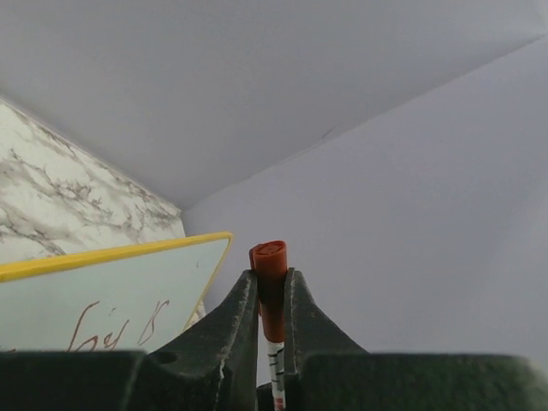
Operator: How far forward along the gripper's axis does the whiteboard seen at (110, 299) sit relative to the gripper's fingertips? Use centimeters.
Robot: 5.4 centimeters
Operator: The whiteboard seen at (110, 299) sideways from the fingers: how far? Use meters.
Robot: Left by 0.111 meters
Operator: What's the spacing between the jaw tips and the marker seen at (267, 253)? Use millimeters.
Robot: 13 millimeters
